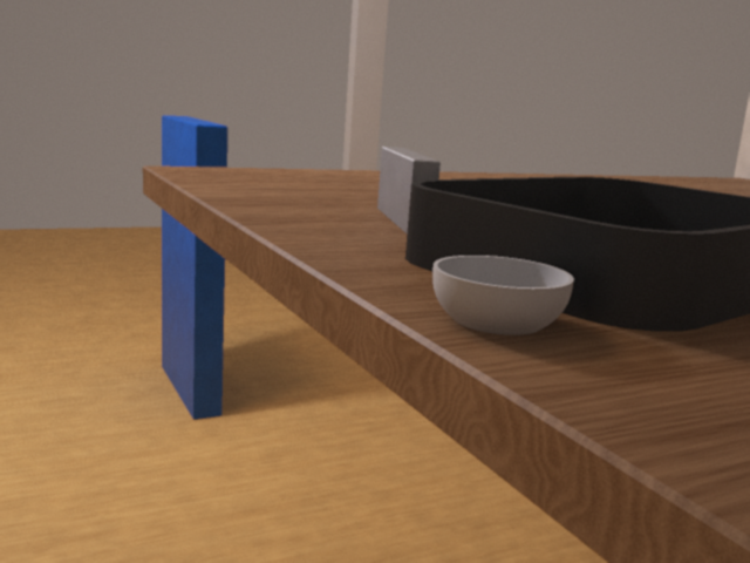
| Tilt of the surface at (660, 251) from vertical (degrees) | 0 |
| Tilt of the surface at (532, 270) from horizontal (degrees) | 86 |
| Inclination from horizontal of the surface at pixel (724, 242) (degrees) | 90 |
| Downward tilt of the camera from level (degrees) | 14 |
